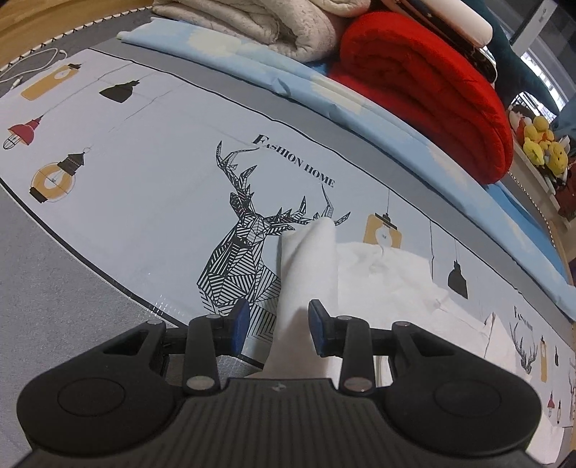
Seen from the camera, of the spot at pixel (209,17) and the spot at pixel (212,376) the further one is the spot at pixel (209,17).
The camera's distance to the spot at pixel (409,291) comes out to 27.9 centimetres.
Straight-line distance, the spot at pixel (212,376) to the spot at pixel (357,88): 65.5 centimetres.
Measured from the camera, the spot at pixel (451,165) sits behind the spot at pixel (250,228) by 25.3 centimetres.
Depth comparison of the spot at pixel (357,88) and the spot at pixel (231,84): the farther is the spot at pixel (357,88).
